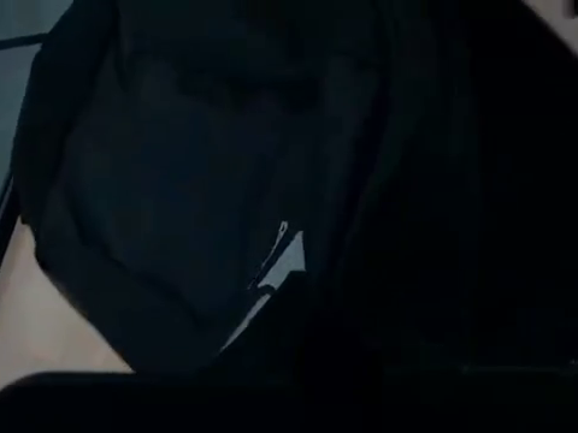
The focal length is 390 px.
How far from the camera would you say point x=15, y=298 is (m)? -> 0.406m from the camera.
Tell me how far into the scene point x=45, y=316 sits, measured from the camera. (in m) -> Estimated at 0.385m.
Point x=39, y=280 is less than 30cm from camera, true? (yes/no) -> no
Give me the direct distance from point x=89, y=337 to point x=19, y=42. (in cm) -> It's about 257.3cm.
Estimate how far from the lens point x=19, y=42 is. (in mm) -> 2202mm or so.
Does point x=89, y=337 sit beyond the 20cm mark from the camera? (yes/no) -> yes
